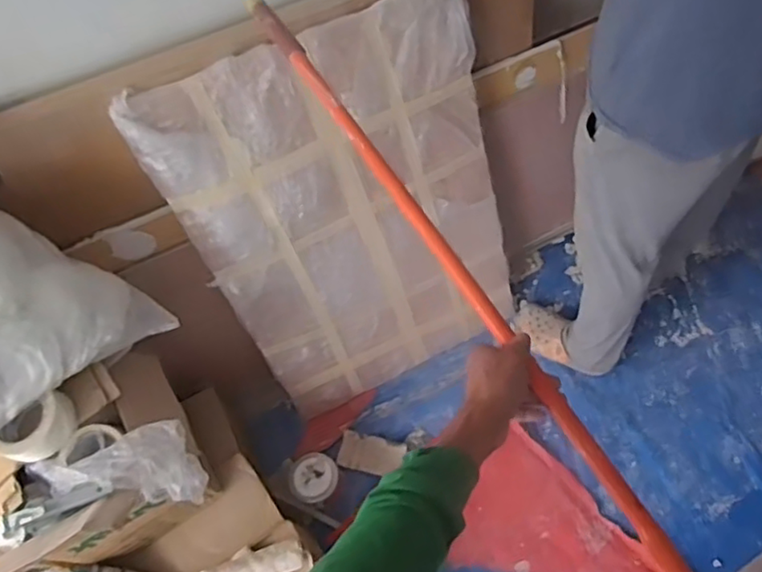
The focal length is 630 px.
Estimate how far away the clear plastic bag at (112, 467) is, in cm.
100.2
